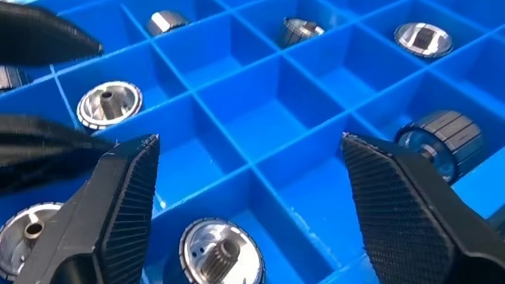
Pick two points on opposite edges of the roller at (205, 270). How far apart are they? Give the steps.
Actual size ≈ 3.7 cm
Opposite edges: (163, 270), (264, 270)
Size in pixels = 264 − 163 = 101 px
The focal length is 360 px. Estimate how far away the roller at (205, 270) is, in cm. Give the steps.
Distance from the camera = focal length × actual size / size in pixels = 360 × 3.7 / 101 = 13.2 cm
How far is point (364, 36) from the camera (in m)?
0.208
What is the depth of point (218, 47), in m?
0.231
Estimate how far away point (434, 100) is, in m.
0.180
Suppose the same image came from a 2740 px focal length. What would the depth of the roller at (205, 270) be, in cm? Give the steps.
Distance from the camera = focal length × actual size / size in pixels = 2740 × 3.7 / 101 = 100.4 cm
